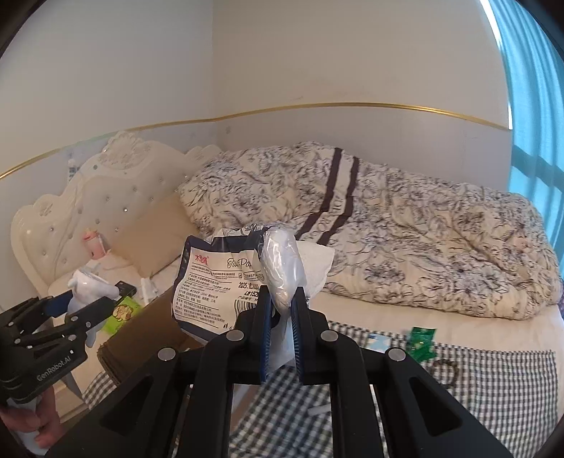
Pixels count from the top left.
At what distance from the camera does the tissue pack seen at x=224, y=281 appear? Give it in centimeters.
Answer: 15 cm
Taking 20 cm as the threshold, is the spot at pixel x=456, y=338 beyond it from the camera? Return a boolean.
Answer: true
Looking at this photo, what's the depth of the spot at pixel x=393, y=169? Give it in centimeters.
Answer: 94 cm
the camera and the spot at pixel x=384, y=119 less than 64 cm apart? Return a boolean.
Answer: false
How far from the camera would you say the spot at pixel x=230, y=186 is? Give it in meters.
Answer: 0.88 m
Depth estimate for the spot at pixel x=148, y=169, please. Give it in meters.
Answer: 1.09 m
